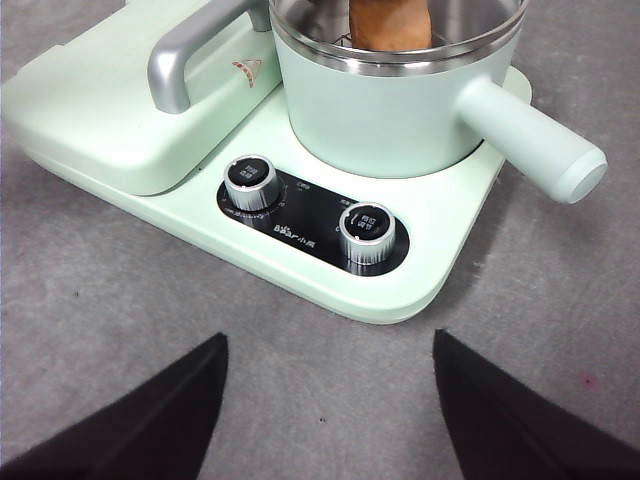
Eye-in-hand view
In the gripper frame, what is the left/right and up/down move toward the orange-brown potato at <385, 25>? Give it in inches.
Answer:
right: 1.4 / up: 3.7
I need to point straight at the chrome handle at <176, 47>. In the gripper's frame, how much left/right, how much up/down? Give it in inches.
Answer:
left: 3.8 / up: 3.2
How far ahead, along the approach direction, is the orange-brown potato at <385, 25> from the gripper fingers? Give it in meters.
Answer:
0.203
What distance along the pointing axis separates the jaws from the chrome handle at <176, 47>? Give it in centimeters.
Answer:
20.9
